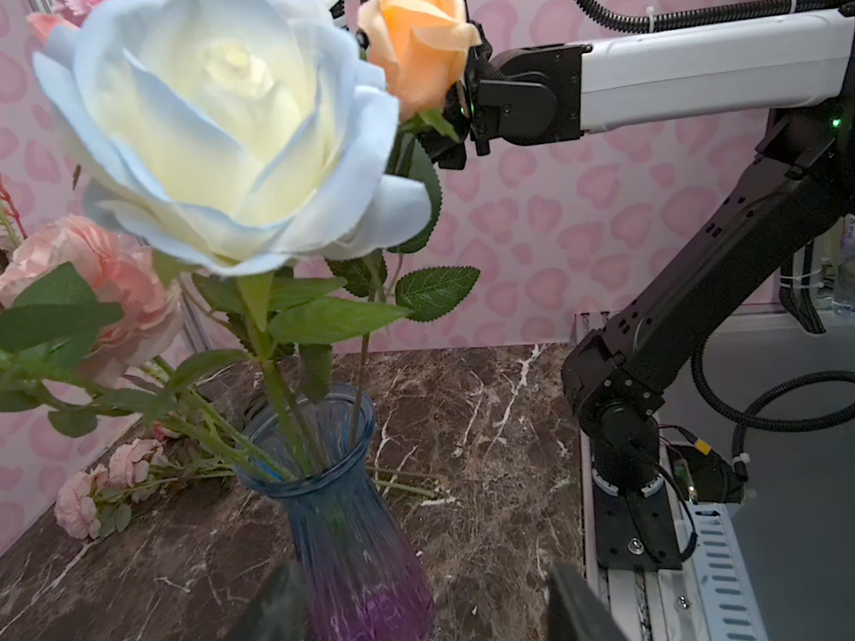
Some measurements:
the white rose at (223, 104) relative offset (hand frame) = left: 0.042m; up: 0.074m; forward: 0.051m
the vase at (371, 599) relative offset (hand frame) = left: 0.039m; down: 0.274m; forward: 0.185m
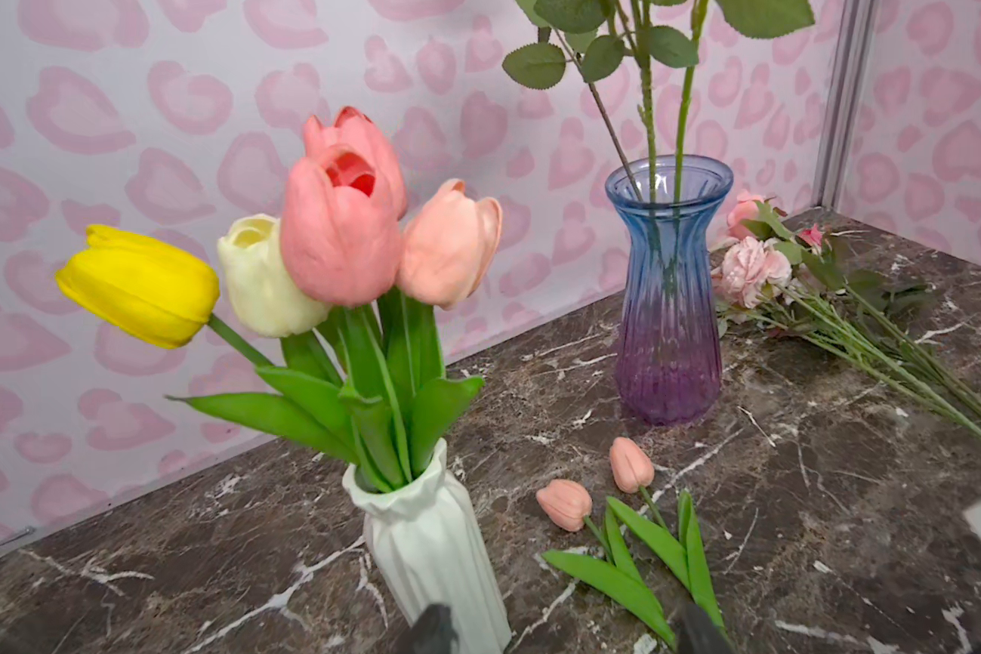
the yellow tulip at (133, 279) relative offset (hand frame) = left: 0.148m; up: 0.027m; forward: 0.103m
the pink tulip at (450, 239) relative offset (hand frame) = left: 0.039m; up: 0.039m; forward: 0.110m
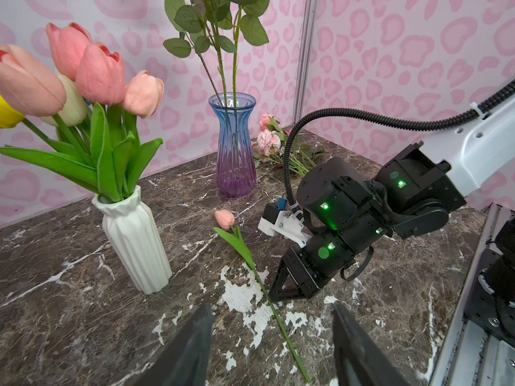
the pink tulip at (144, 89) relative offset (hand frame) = left: 0.122m; up: 0.077m; forward: 0.164m
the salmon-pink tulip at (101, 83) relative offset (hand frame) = left: 0.142m; up: 0.083m; forward: 0.137m
